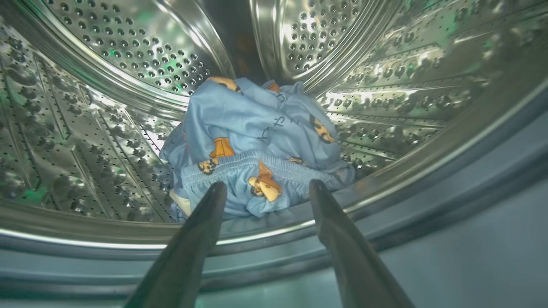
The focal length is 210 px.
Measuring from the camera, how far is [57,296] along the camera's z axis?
10.6 cm

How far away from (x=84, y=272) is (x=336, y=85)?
0.345 m

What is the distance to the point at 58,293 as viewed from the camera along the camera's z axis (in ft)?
0.353

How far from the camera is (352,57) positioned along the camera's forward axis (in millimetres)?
306

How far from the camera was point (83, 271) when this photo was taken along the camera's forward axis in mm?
116

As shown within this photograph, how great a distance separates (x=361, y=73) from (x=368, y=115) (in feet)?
0.227

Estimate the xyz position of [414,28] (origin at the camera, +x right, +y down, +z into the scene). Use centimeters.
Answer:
(16.6, -14.0, 23.4)

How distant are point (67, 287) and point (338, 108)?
32.9 cm

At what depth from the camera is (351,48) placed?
30.4 centimetres

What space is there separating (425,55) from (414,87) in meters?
0.036

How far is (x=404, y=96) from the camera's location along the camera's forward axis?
0.236m

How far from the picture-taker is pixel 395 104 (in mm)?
242

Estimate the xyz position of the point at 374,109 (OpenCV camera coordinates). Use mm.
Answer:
(131, -51, 265)

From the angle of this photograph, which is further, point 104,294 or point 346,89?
point 346,89

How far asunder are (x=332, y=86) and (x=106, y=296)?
34.4 cm

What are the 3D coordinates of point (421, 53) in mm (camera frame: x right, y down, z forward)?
(167, -107, 226)

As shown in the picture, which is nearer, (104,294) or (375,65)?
(104,294)

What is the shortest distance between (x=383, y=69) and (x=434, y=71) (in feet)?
0.216

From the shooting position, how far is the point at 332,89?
33.1 centimetres

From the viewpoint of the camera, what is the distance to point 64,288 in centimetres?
11.0
